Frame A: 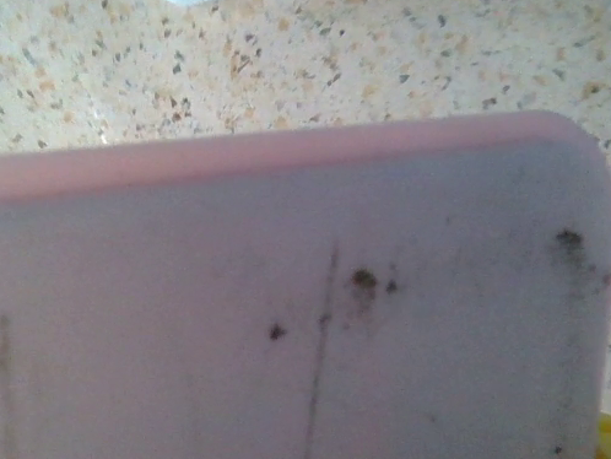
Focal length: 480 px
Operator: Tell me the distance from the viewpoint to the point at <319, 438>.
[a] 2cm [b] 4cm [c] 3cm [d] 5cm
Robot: [d]
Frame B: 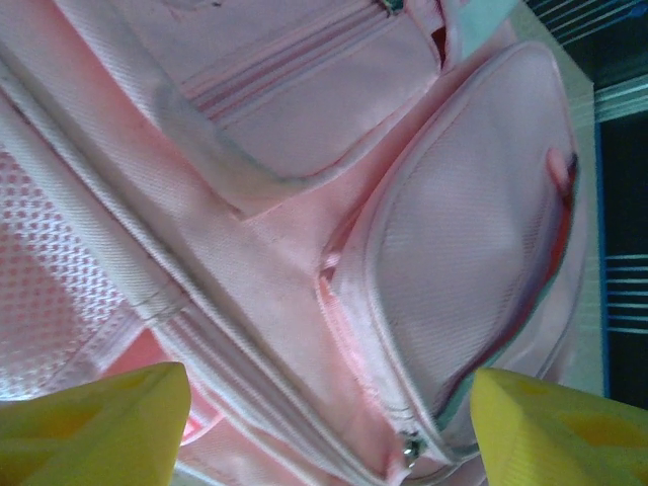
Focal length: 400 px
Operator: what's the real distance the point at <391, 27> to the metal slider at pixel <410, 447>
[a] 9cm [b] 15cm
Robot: [b]
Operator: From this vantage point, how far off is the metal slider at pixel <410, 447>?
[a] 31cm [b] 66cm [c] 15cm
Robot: [c]
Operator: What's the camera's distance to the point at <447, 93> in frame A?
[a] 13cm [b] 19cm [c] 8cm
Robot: [a]
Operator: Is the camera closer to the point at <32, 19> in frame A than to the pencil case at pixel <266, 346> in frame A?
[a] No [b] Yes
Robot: [a]
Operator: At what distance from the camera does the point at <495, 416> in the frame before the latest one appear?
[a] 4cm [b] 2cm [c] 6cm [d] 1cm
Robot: [c]
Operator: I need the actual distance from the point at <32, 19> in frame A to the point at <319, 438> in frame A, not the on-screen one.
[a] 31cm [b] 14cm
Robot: [b]
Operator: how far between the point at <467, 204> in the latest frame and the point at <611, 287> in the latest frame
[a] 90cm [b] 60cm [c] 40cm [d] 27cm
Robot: [b]
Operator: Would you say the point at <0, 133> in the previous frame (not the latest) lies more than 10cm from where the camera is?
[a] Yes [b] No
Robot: [a]
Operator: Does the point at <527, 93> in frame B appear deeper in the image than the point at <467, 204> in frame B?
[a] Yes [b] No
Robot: [a]
